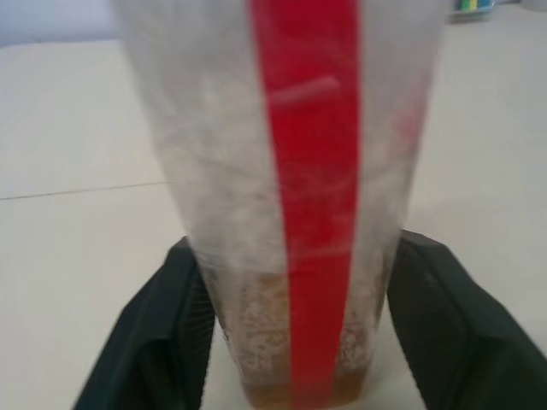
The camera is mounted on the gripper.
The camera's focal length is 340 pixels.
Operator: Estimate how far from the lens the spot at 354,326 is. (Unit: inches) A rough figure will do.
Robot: 3 inches
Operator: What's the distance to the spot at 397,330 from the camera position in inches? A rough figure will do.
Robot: 3 inches
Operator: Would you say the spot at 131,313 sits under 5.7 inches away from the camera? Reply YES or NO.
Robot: YES
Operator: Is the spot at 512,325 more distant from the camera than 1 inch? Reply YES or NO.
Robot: YES
